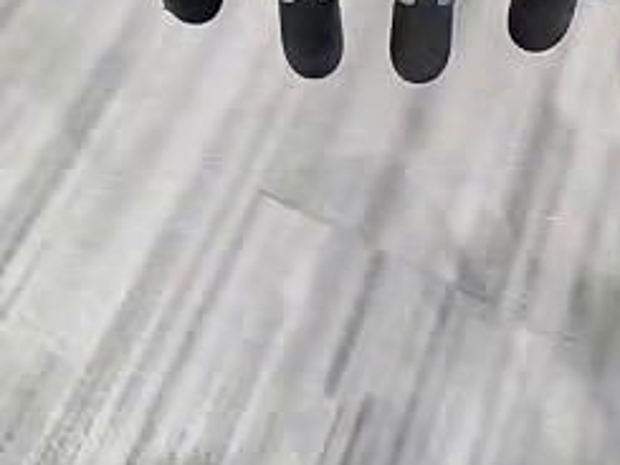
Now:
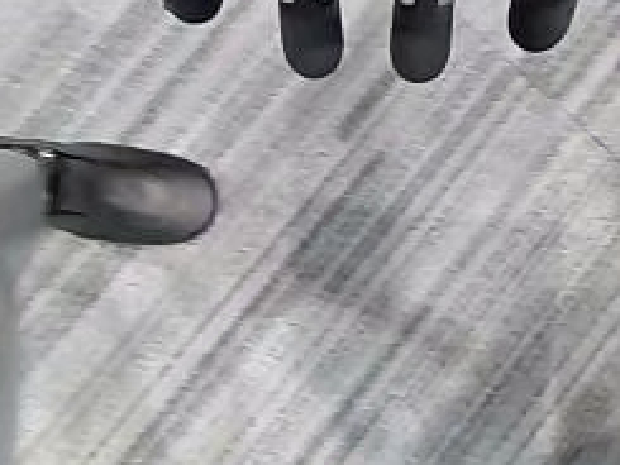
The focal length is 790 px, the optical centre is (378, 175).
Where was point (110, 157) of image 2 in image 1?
out of view
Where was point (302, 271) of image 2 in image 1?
out of view
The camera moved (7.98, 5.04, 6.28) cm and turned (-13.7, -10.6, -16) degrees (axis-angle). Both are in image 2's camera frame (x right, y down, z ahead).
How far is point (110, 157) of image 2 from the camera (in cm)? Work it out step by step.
In image 1: out of view, so can't triangulate
Depth by eye: about 54.4 cm
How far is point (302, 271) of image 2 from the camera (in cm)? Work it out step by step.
In image 1: out of view, so can't triangulate
Depth by eye: about 56.4 cm
